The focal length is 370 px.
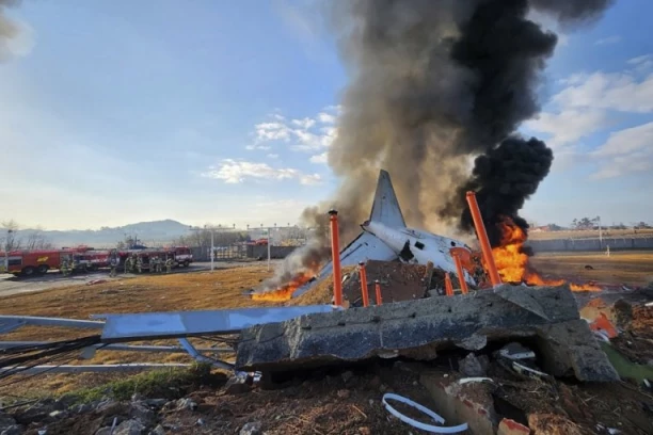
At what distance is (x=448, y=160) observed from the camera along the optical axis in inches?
800

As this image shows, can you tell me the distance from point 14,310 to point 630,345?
61.4 ft

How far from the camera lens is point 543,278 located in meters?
15.4

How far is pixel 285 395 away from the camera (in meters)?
3.11

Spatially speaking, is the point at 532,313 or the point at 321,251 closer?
the point at 532,313

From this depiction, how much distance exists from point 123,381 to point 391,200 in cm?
1340

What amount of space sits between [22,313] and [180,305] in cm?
568

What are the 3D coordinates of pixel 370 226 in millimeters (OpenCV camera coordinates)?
(1777, 364, 14656)

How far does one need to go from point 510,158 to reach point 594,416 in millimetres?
16995

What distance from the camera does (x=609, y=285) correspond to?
1435 cm

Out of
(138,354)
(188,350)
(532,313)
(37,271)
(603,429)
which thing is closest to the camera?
(603,429)

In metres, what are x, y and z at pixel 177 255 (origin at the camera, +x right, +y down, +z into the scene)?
(-14.32, 3.64, 35.12)

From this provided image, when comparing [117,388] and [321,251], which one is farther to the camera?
[321,251]

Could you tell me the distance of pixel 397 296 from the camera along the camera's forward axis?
9.87 meters

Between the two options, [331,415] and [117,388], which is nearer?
[331,415]

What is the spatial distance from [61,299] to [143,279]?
751 centimetres

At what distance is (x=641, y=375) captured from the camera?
3133mm

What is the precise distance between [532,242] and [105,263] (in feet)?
135

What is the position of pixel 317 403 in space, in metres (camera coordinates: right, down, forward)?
(-0.07, 1.43, 2.79)

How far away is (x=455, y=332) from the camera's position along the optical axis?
9.56 ft

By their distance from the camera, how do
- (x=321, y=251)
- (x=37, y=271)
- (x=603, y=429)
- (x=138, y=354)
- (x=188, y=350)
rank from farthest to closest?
(x=37, y=271) > (x=321, y=251) > (x=138, y=354) > (x=188, y=350) > (x=603, y=429)

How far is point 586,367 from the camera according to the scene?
2.71 meters

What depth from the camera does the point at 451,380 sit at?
2680 millimetres
